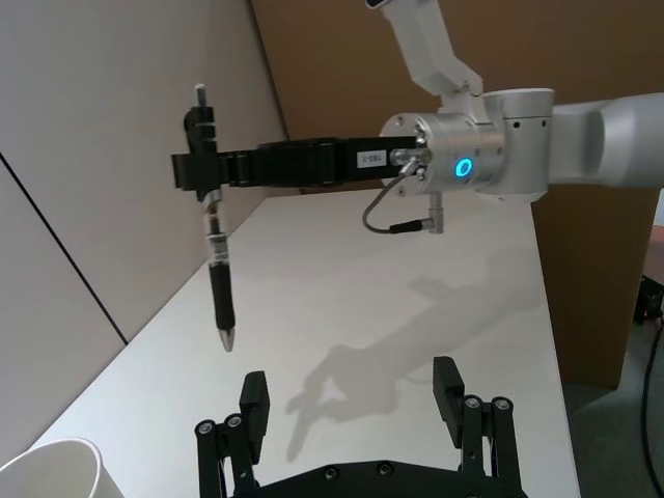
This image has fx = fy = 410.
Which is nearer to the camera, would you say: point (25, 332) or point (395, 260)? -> Point (25, 332).
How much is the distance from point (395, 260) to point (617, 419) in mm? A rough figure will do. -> Approximately 801 mm.
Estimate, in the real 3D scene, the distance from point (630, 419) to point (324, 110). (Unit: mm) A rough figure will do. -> Approximately 1017 mm.
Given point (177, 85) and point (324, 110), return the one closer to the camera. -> Point (177, 85).
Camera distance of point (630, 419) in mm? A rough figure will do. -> Approximately 963 mm.
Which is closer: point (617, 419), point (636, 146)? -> Point (636, 146).
